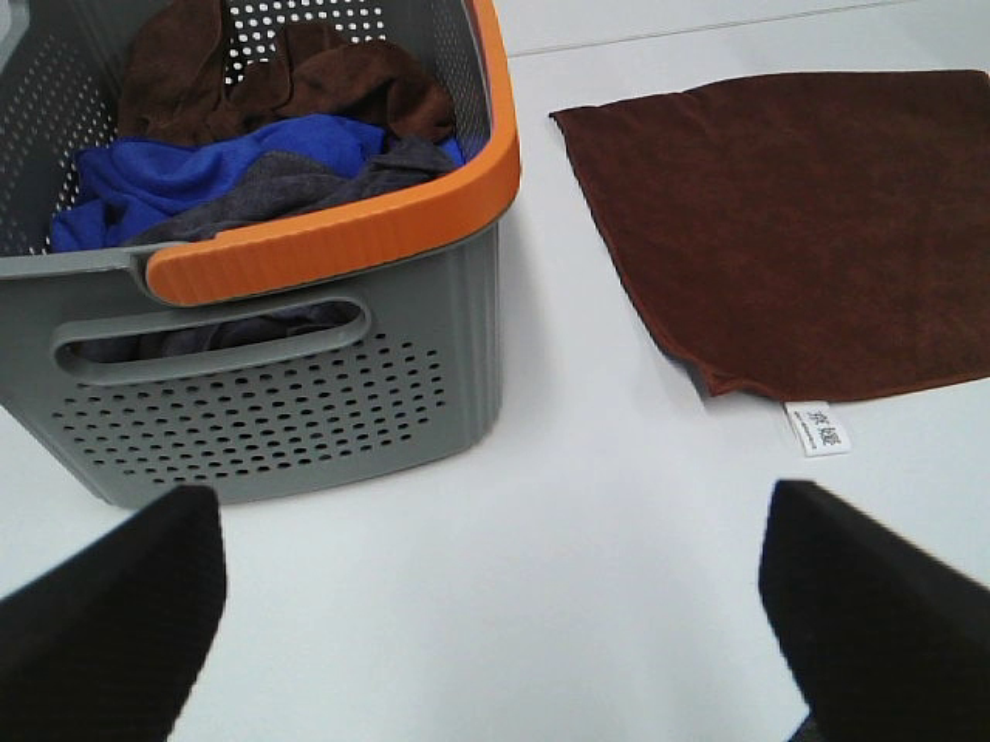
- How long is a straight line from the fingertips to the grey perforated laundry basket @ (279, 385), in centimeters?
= 23
